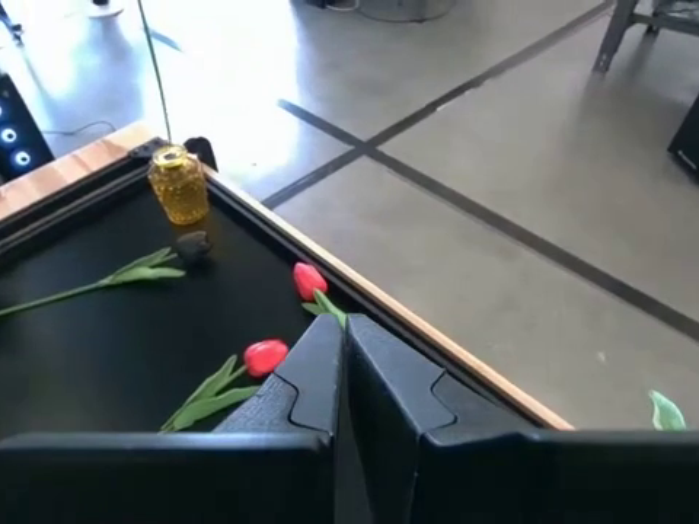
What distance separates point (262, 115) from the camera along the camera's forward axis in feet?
7.907

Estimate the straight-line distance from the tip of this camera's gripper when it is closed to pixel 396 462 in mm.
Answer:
41

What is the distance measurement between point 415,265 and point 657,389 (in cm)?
77.7

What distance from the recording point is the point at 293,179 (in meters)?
2.046

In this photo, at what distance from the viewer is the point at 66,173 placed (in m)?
0.721

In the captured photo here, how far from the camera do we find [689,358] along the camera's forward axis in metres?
1.459

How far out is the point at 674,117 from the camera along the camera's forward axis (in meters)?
2.292

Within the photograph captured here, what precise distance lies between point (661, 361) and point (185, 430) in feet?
4.791

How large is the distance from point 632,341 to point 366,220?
95.5 centimetres

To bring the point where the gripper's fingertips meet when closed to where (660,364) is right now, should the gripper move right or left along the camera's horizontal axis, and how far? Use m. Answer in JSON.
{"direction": "right", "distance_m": 0.891}

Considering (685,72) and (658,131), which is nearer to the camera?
(658,131)

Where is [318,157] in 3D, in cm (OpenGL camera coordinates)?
(-14.7, 47.3, -214.6)

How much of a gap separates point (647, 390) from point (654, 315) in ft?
0.944

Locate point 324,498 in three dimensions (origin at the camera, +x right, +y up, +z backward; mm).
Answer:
(-2, -18, -36)

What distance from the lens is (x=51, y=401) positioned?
47.6 cm

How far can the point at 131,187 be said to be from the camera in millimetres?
697

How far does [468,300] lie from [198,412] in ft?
4.142

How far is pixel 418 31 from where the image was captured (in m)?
2.984

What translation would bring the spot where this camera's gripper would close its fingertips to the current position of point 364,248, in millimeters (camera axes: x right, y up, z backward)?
(51, 70, -1659)

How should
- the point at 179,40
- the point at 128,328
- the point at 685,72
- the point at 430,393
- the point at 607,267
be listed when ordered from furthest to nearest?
the point at 179,40, the point at 685,72, the point at 607,267, the point at 128,328, the point at 430,393

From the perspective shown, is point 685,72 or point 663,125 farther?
point 685,72

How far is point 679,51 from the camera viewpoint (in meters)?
2.691

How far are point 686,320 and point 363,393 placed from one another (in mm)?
1790

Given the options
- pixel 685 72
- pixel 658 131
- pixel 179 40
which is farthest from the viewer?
pixel 179 40

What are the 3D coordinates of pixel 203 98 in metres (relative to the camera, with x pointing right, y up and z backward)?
(-0.812, 0.908, -2.546)

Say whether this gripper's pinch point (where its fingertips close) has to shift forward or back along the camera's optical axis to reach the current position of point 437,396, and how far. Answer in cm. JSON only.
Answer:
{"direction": "back", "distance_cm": 4.1}

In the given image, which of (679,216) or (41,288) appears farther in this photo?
(679,216)
